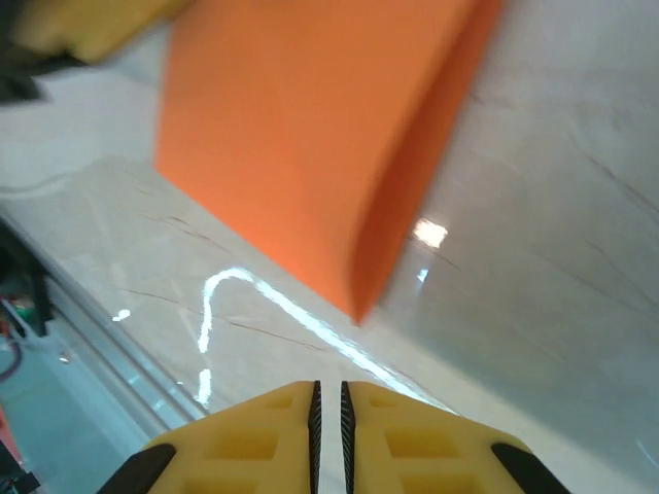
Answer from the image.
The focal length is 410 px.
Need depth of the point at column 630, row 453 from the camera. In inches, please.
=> 3.2 inches
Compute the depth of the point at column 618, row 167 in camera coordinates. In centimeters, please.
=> 6.9 centimeters
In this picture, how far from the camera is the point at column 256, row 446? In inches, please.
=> 2.8 inches
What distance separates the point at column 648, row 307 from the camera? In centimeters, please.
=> 7.2 centimeters
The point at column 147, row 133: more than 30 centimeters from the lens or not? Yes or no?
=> no
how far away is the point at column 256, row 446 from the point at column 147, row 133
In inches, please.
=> 4.9 inches
